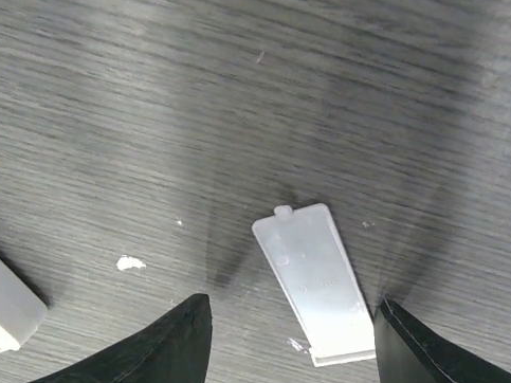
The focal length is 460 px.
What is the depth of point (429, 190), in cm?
12.4
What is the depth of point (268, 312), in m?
0.159
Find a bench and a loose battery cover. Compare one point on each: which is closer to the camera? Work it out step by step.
Bench: pixel (485, 125), depth ≈ 11.1 cm
Loose battery cover: pixel (314, 284), depth ≈ 14.8 cm
Compare the depths: 11.1 < 14.8
Closer to the camera: bench
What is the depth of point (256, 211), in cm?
13.5
